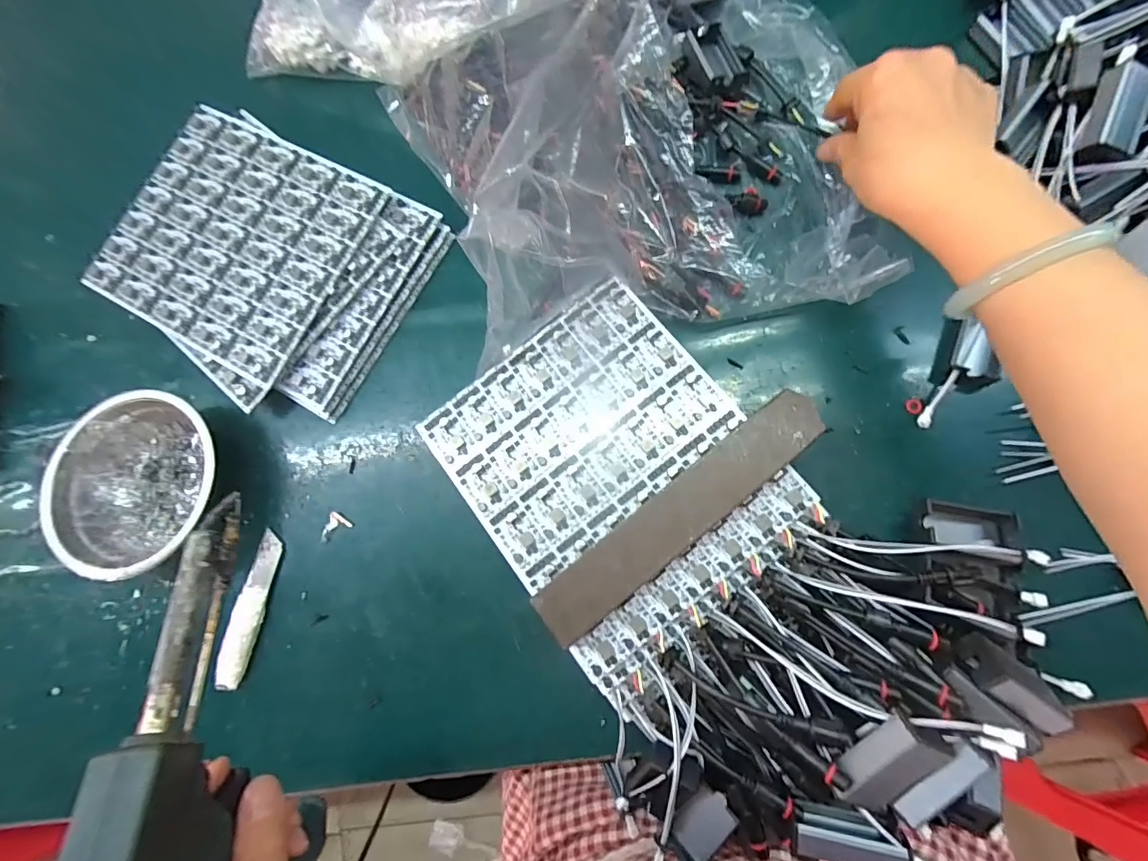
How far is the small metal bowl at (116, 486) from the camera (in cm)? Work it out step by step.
Edges: (129, 391), (129, 578)
Real span ≈ 13.6 cm
Span in pixels = 578 - 391 = 187 px
Focal length ≈ 480 px
Depth = focal length · real span / span in pixels = 480 · 13.6 / 187 = 34.9 cm
